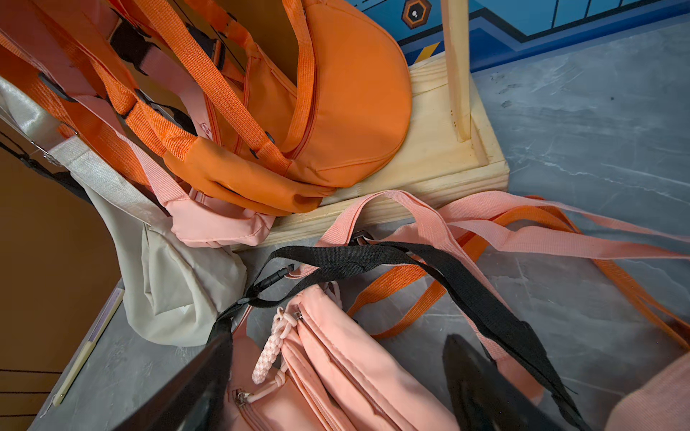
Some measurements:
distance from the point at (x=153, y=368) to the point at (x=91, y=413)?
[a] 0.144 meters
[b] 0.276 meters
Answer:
a
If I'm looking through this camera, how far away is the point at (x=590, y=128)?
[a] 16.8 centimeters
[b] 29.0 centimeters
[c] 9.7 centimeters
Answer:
b
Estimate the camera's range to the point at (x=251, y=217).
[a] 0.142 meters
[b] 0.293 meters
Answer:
b
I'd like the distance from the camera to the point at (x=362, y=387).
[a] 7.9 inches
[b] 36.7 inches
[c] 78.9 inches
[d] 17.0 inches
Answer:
a
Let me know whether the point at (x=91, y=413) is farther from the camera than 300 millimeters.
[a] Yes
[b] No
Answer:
a
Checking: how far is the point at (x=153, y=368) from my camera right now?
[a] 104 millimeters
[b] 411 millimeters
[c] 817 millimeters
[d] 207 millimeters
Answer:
b
